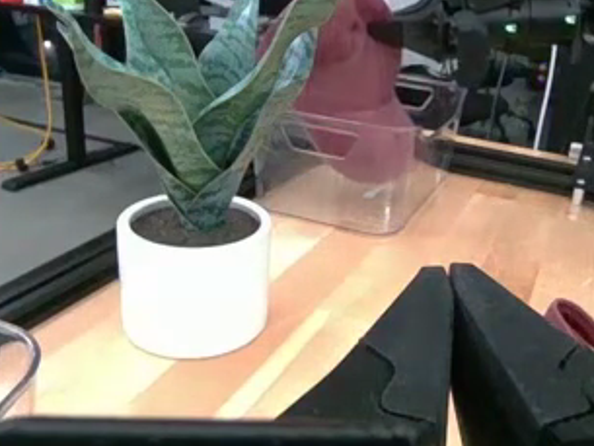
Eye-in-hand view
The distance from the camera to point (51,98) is 3.909 meters.
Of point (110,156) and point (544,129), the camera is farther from point (110,156).
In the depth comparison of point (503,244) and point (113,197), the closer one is point (503,244).
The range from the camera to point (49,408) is 0.366 meters.
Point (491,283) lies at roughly 0.093 meters from the camera.
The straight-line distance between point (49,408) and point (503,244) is 0.396 meters.
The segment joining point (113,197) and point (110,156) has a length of 0.485 meters.
